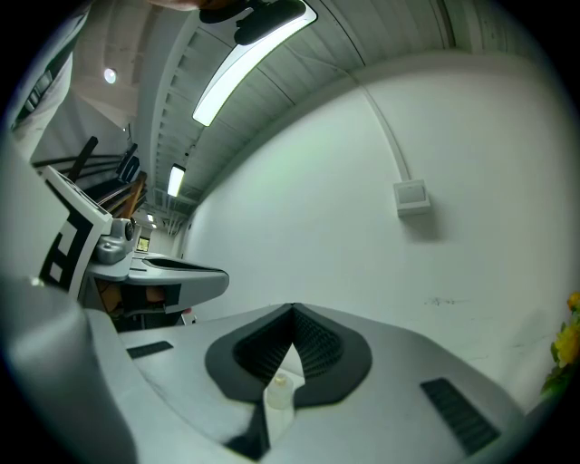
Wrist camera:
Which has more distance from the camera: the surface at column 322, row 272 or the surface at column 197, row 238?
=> the surface at column 197, row 238
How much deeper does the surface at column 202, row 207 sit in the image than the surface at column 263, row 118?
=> 917 mm
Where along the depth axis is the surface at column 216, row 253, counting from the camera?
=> 1068 mm
